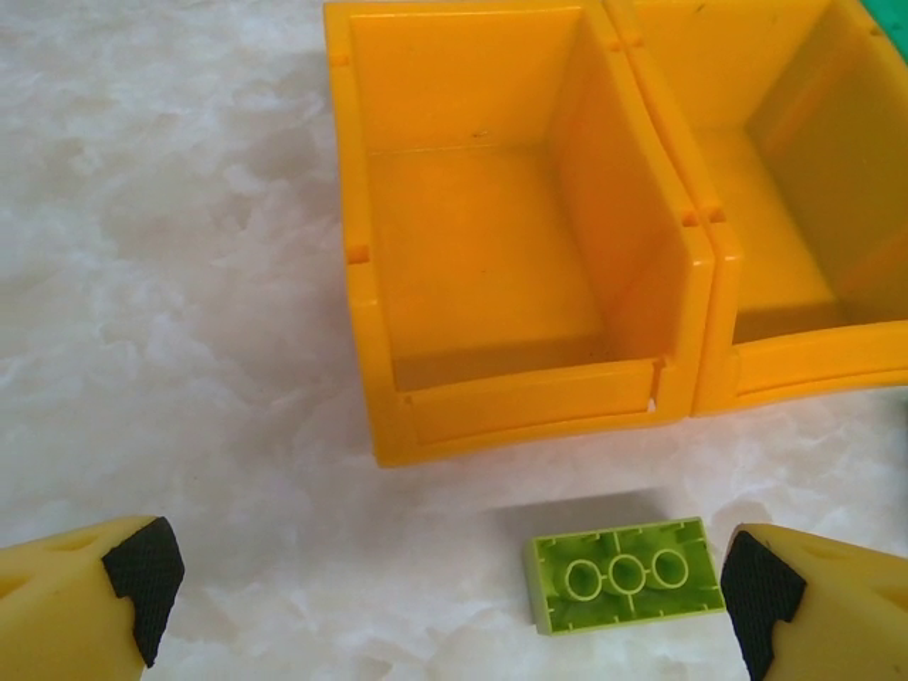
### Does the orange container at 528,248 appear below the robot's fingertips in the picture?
No.

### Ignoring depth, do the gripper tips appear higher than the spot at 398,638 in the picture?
Yes.

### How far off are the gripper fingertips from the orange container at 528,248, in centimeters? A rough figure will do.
Approximately 20 centimeters.

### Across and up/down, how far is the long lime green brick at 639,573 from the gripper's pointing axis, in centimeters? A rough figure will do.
Shift 7 centimeters right and 9 centimeters down.

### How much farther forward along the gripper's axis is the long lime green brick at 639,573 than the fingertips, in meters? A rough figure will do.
I'd say 0.07 meters.

